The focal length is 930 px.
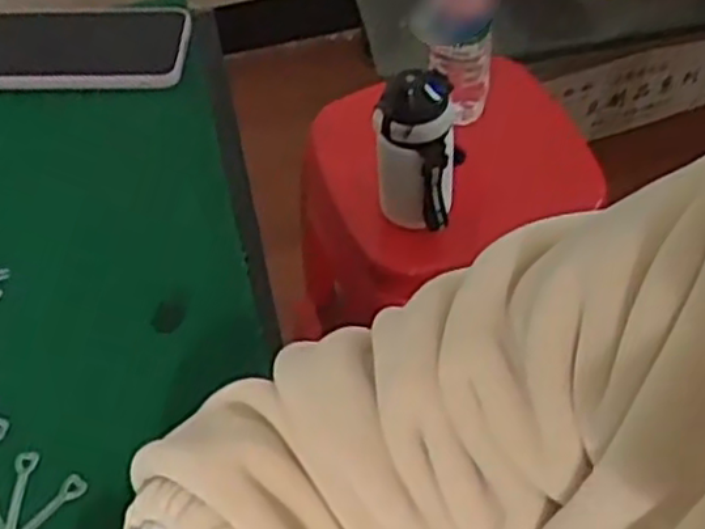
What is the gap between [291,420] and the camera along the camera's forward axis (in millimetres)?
401

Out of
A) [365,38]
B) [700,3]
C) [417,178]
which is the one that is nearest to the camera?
[417,178]

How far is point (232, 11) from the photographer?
1697 mm

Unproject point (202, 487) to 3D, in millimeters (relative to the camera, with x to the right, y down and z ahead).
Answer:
(-63, 93, 388)

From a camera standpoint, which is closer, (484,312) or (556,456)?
(556,456)

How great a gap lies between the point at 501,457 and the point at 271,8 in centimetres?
147.2

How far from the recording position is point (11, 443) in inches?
19.81

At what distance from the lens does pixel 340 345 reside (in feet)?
1.372

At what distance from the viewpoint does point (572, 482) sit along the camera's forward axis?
12.37 inches

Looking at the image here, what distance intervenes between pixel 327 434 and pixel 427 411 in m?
0.055

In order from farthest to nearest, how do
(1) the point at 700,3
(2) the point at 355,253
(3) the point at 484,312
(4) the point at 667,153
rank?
(4) the point at 667,153
(1) the point at 700,3
(2) the point at 355,253
(3) the point at 484,312

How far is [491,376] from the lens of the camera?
1.088ft

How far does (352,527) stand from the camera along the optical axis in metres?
0.383

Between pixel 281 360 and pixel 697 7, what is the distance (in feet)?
3.210

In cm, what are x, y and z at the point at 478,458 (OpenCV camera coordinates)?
(4.6, 7.1, 34.1)

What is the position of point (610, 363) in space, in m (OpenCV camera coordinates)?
(0.080, 0.031, 0.289)

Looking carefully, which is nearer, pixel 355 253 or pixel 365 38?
pixel 355 253

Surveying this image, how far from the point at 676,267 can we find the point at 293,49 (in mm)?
1521

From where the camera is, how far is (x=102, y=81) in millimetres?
657

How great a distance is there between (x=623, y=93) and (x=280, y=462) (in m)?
1.224

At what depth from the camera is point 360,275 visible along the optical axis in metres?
1.084
